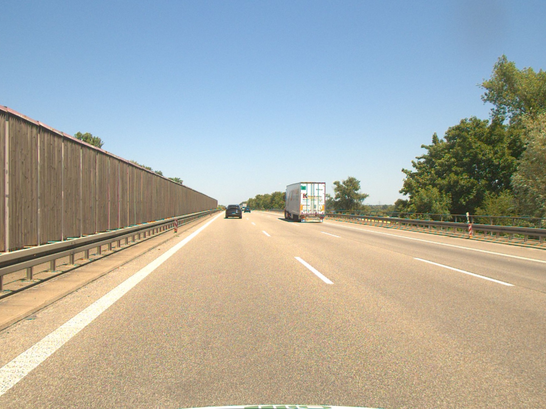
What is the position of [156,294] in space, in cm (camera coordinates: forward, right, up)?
(951, -202, -149)

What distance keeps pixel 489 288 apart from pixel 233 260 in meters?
7.10

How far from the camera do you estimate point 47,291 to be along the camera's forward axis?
9042mm

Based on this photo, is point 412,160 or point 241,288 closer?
point 241,288

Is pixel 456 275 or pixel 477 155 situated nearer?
pixel 456 275

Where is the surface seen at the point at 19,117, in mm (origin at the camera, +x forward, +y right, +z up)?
(12442, -5791, 1909)

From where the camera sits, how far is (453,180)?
150ft

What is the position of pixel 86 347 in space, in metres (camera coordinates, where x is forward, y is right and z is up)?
(5.86, -2.00, -1.46)

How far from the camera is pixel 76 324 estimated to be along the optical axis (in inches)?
273

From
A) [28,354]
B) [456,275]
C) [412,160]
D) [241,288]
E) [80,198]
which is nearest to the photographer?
[28,354]

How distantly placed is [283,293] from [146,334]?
3807 millimetres

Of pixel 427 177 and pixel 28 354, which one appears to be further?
pixel 427 177

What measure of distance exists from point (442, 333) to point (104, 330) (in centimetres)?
415

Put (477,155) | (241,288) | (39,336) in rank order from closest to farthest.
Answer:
(39,336), (241,288), (477,155)

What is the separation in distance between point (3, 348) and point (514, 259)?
15.4m

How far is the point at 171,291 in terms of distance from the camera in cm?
991

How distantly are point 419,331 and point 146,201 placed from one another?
26000mm

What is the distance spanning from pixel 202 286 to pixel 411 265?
265 inches

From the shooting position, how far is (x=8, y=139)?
11856 millimetres

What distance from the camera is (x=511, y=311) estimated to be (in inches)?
330

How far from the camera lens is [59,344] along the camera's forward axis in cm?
596

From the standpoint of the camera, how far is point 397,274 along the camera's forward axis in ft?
42.2

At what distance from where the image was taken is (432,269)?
14.1 m
